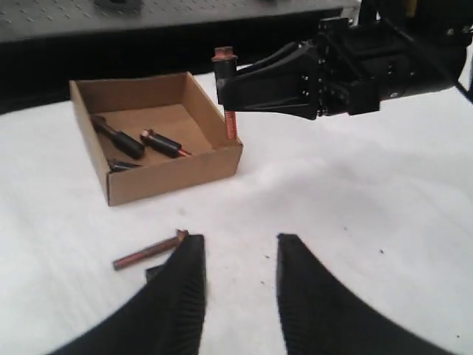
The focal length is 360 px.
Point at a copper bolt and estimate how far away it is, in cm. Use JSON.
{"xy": [170, 243], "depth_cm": 34.5}
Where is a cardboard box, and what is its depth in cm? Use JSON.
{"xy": [171, 105], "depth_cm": 50.1}
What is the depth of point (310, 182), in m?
0.459
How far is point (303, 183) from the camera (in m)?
0.455
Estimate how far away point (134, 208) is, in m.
0.371
